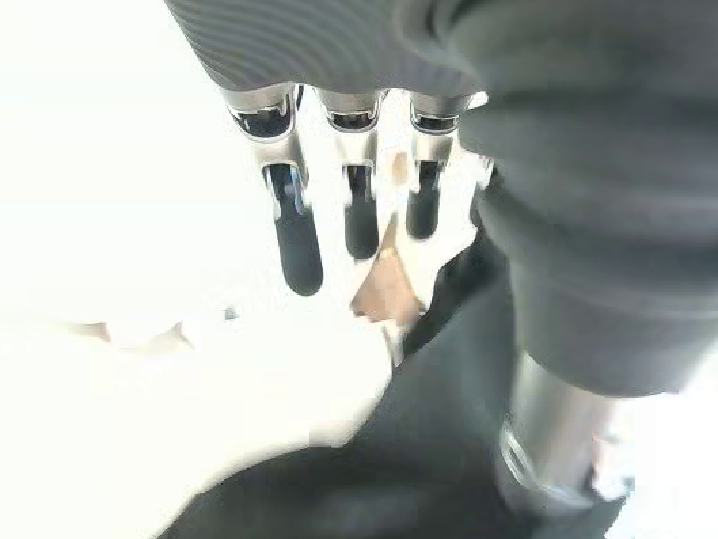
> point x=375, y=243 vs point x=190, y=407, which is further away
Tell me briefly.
Point x=190, y=407 is farther.
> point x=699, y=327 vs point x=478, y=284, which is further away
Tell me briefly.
Point x=478, y=284 is farther.
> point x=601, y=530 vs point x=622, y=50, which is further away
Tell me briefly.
Point x=601, y=530 is farther.
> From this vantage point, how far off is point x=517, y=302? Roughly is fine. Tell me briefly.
The camera is 7 cm from point x=517, y=302.
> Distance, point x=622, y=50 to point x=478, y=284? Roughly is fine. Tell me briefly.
About 12 cm, straight-line.
